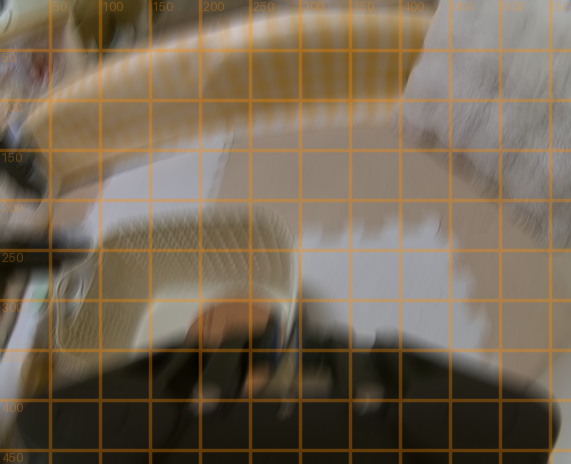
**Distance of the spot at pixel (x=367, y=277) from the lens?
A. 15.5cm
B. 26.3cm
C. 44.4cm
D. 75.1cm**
B

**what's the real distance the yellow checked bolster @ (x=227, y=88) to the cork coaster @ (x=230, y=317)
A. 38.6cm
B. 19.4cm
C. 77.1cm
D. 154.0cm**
A

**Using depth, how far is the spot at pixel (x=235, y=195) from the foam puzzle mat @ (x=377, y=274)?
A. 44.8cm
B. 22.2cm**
B

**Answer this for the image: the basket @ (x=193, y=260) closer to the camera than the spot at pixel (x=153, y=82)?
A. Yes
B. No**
A

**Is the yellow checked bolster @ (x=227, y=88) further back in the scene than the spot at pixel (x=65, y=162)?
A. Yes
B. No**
B

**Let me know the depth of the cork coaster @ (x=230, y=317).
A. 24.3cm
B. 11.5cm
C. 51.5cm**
A

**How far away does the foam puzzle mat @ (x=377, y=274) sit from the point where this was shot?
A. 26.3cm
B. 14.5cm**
A

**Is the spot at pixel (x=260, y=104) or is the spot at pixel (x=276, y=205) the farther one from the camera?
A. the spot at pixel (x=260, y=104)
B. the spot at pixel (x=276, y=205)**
A

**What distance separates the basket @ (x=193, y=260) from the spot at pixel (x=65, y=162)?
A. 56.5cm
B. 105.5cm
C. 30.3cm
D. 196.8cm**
A

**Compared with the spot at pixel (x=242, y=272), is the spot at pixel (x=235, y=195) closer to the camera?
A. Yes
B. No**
B

